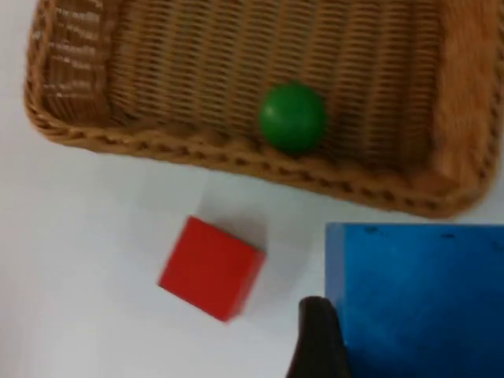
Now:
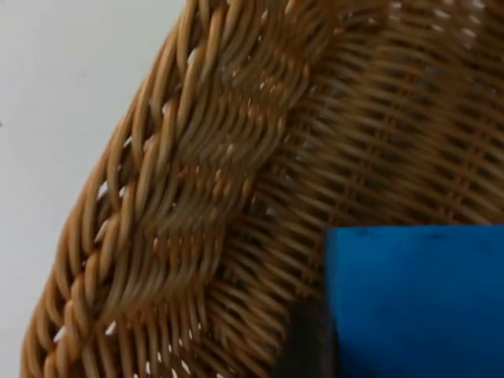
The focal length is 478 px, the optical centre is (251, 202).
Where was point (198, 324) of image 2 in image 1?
[106, 105]
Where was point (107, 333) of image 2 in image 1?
[59, 96]
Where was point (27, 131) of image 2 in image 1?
[14, 60]
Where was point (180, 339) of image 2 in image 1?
[97, 109]
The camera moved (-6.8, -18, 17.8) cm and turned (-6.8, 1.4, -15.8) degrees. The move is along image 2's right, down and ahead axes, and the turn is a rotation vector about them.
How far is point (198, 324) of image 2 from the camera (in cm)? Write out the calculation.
Match in image 1: (106, 105)
Lens distortion: small
With the camera's turn undone = (106, 105) rotated by (6.8, -1.4, 15.8) degrees = (129, 4)
Disparity in y = 4 − 324 = -320 px
Pixels from centre = 4 − 202 = -198 px
Depth = (focal length × move down − pixels from centre × move ahead) ÷ disparity = (478 × (-18) − (-198) × 17.8) ÷ (-320) = (-8604 − (-3524.4)) ÷ (-320) = -5079.6 ÷ (-320) = 15.9 cm
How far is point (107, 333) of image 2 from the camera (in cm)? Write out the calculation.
Match in image 1: (59, 96)
Lens distortion: small
With the camera's turn undone = (59, 96) rotated by (6.8, -1.4, 15.8) degrees = (83, -19)
Disparity in y = -19 − 333 = -352 px
Pixels from centre = -19 − 202 = -221 px
Depth = (focal length × move down − pixels from centre × move ahead) ÷ disparity = (478 × (-18) − (-221) × 17.8) ÷ (-352) = (-8604 − (-3933.8)) ÷ (-352) = -4670.2 ÷ (-352) = 13.3 cm
